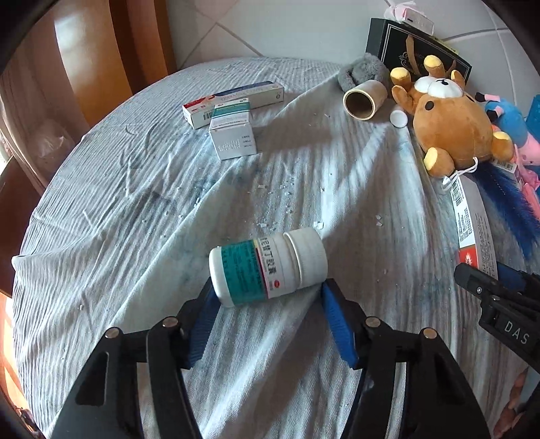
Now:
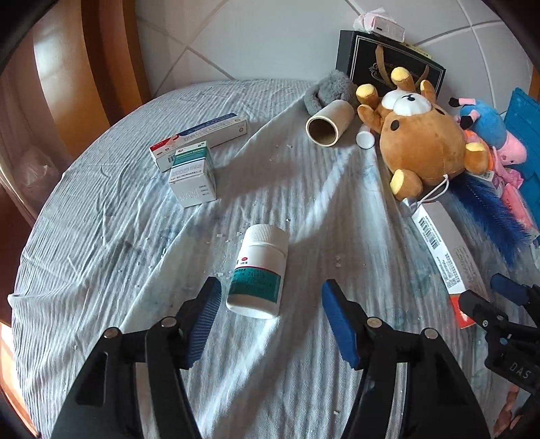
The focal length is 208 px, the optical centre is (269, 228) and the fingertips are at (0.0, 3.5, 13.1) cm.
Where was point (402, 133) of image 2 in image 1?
[436, 113]
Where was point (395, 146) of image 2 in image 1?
[429, 125]
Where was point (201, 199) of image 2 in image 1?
[241, 151]
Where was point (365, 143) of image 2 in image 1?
[398, 122]
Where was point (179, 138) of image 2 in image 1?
[215, 98]
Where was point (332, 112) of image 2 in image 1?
[368, 88]
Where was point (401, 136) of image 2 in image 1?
[436, 115]
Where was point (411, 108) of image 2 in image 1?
[445, 91]
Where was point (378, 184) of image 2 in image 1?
[413, 158]
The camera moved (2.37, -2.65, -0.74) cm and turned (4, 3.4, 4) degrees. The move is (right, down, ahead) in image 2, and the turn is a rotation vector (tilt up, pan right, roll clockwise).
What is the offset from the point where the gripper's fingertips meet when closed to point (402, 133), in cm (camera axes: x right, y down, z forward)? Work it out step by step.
Match in image 1: (436, 113)
Lens distortion: too large to triangulate
Estimated depth ≈ 17.1 cm
Right of the camera ≈ 14.2 cm
Down from the camera ≈ -10.1 cm
Offset = (right, down, depth) - fingertips = (14.2, -10.1, 17.1) - (0.0, 3.5, 13.1) = (14.2, -13.6, 4.0) cm
Between the fingers? no
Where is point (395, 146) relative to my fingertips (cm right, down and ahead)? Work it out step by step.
Match in image 1: (429, 125)
Lens distortion: too large to triangulate
Estimated depth ≈ 18.5 cm
Right of the camera ≈ 13.9 cm
Down from the camera ≈ -9.0 cm
Offset = (right, down, depth) - fingertips = (13.9, -9.0, 18.5) - (0.0, 3.5, 13.1) = (13.9, -12.5, 5.4) cm
Between the fingers? no
